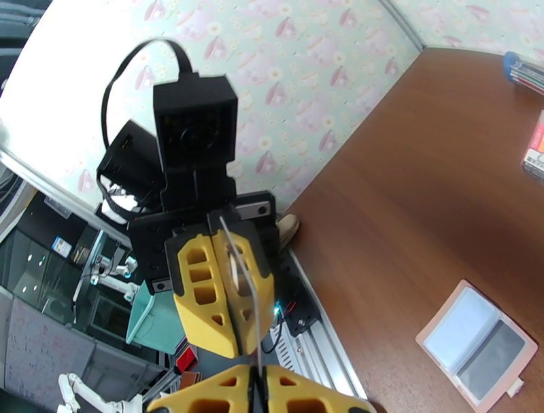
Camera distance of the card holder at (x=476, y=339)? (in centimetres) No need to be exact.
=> 25 centimetres
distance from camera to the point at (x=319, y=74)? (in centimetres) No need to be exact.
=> 66 centimetres
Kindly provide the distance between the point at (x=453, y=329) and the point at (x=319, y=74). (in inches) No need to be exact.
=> 26 inches
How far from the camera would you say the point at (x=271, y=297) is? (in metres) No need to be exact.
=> 0.14 metres
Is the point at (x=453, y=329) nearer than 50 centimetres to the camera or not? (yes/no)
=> Yes
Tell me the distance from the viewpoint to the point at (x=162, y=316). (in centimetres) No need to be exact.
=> 72 centimetres
